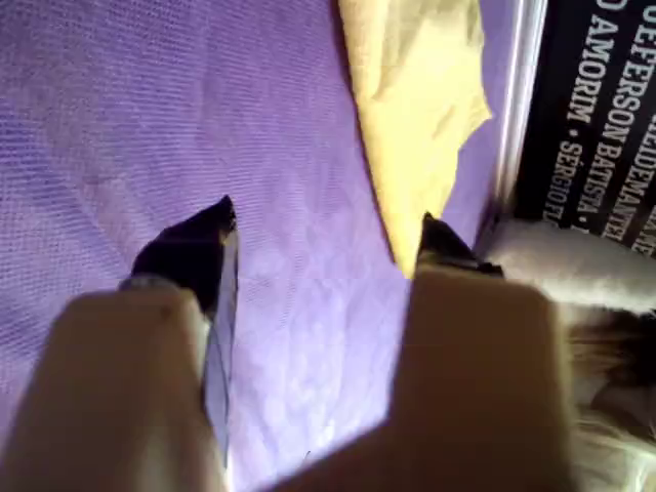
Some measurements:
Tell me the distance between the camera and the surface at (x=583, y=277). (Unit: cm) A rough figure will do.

74 centimetres

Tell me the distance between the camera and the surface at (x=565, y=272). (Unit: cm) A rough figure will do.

74 centimetres

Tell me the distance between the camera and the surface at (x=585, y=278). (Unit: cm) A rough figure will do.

74 centimetres

